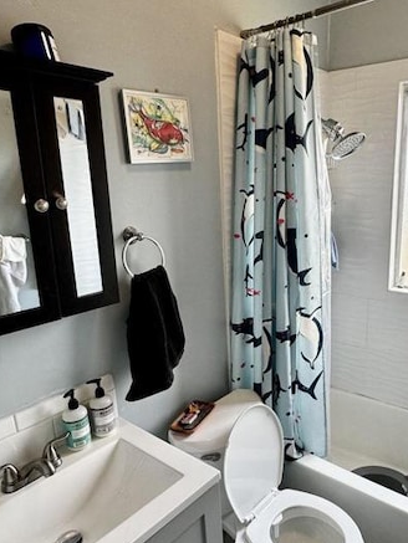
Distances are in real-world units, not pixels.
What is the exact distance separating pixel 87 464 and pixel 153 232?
75 cm

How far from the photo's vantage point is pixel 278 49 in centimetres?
161

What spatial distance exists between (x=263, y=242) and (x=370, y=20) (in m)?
1.24

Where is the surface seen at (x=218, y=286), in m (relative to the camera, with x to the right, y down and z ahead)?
(0.07, 0.06, 1.79)

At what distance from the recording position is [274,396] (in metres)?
1.87

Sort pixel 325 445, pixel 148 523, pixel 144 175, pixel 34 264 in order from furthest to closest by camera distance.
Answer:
pixel 325 445 > pixel 144 175 > pixel 34 264 > pixel 148 523

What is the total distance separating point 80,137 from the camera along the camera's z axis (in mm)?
1310

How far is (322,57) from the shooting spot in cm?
217

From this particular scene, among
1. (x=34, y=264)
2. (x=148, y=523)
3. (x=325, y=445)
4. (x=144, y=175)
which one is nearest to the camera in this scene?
(x=148, y=523)

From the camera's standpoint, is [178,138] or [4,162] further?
[178,138]

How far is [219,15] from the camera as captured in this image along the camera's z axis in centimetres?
164

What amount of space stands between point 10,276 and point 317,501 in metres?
1.34

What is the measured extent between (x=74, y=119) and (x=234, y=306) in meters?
0.91

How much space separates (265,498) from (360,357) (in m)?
1.06

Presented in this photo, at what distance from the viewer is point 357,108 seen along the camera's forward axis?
2.12 m

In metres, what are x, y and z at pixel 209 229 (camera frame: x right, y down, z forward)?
(0.04, -0.17, 1.72)

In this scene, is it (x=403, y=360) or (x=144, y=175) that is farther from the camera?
(x=403, y=360)

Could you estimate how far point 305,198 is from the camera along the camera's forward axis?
1.66 meters

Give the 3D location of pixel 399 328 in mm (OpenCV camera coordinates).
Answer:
(1057, 308, 2151)

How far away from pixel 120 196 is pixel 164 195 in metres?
0.18

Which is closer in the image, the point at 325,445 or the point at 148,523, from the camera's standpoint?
the point at 148,523

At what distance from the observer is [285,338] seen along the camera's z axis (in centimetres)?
180

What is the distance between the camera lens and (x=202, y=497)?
114 centimetres
